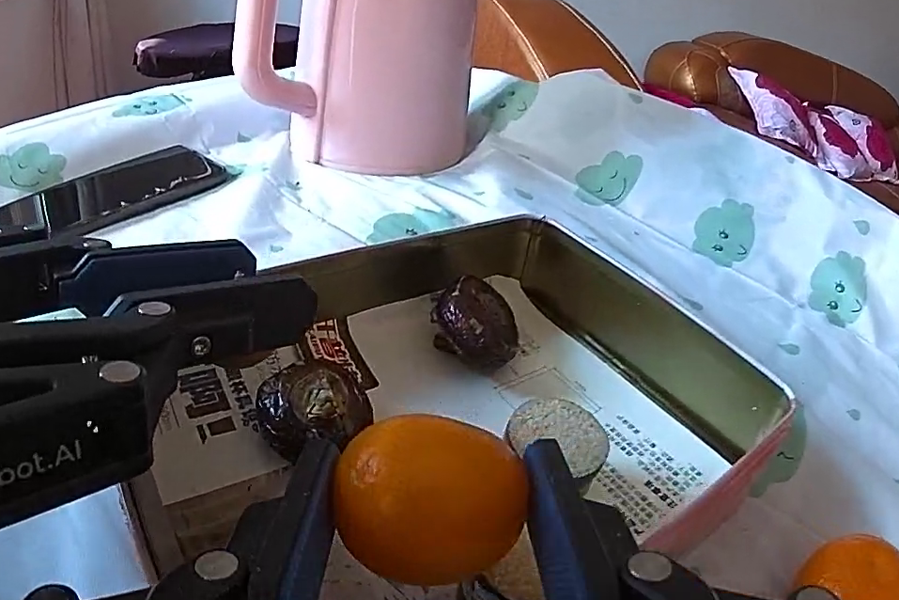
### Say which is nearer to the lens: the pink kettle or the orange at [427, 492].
the orange

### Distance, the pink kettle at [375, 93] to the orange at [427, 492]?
32.9 cm

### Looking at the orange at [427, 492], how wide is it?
3.6 cm

